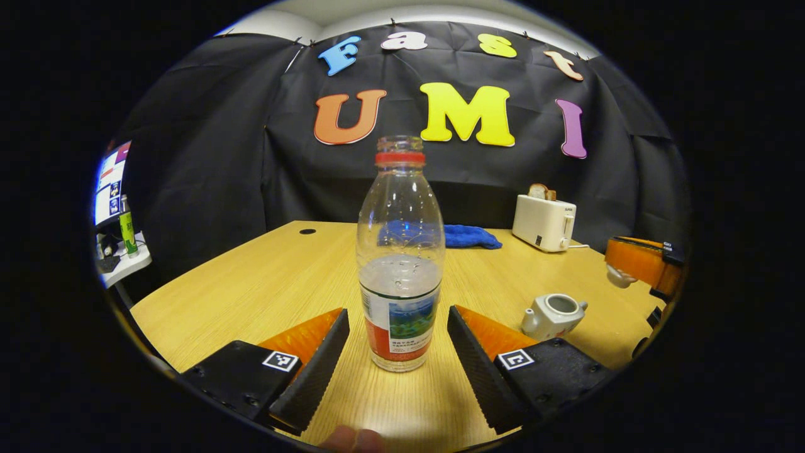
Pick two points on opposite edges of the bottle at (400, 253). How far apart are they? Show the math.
Actual size ~ 5.0 cm
Endpoints: (356, 253), (444, 253)
Size in the image = 444 - 356 = 88 px
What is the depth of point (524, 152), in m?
0.562
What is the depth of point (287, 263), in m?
0.347
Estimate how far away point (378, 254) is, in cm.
10.7
